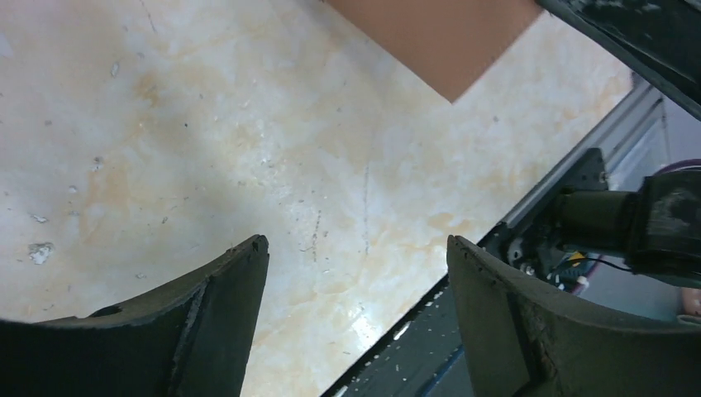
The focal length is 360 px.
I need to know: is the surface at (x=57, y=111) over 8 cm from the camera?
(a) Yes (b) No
a
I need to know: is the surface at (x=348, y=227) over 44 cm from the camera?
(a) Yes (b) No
b
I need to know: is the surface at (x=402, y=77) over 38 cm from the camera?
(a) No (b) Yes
a
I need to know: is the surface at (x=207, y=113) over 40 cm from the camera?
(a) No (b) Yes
a
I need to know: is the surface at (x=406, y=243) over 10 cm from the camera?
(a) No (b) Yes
b
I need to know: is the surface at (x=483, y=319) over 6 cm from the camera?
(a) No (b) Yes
b
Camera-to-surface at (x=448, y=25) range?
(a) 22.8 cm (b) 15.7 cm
b
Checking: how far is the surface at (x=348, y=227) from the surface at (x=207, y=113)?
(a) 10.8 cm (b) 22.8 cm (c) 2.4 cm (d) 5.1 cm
a
